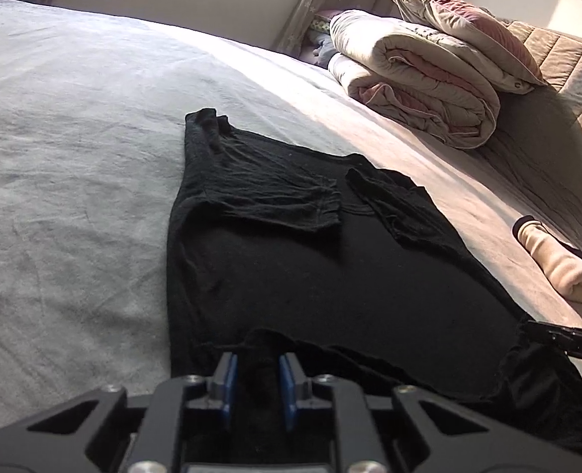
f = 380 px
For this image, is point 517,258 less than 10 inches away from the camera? No.
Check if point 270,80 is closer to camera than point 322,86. Yes.
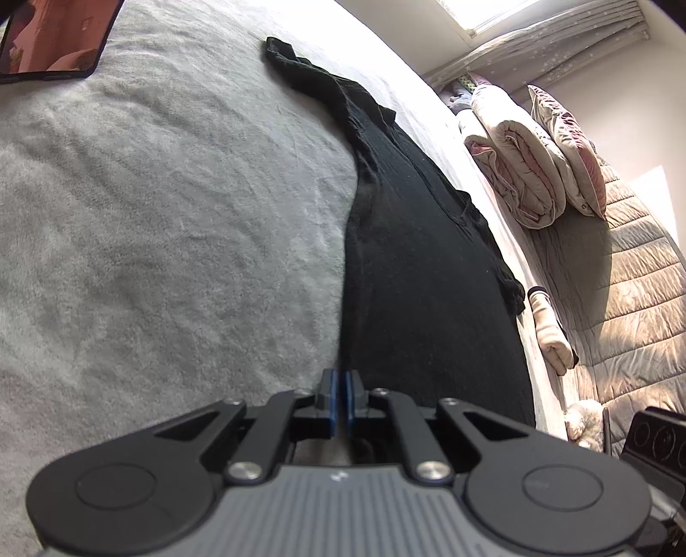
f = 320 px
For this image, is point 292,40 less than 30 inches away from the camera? Yes.
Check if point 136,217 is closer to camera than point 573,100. Yes.
